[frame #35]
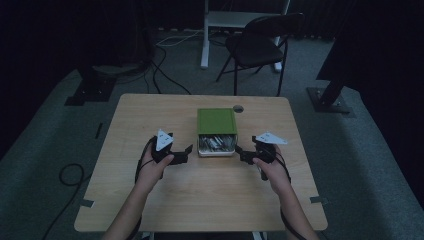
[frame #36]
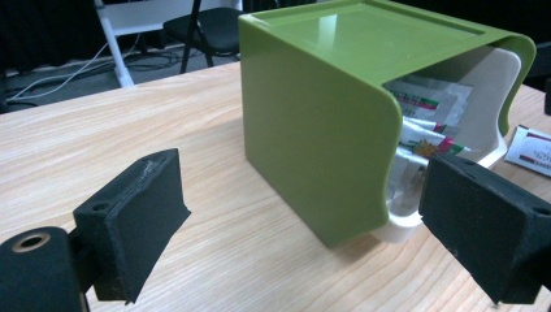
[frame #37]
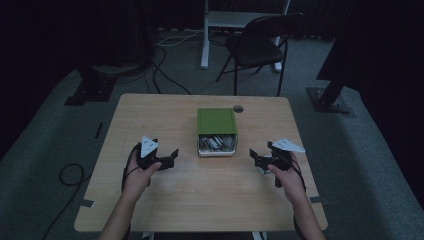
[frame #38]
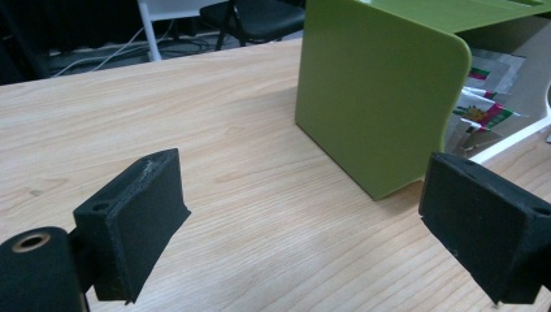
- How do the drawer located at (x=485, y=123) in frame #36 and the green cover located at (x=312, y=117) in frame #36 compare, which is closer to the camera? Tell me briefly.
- The green cover is closer to the camera.
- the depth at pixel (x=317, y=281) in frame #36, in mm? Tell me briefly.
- I'd estimate 187 mm.
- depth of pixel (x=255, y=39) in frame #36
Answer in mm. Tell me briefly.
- Looks like 183 mm.
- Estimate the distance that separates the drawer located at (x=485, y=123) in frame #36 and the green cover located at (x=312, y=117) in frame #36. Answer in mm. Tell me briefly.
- 143 mm
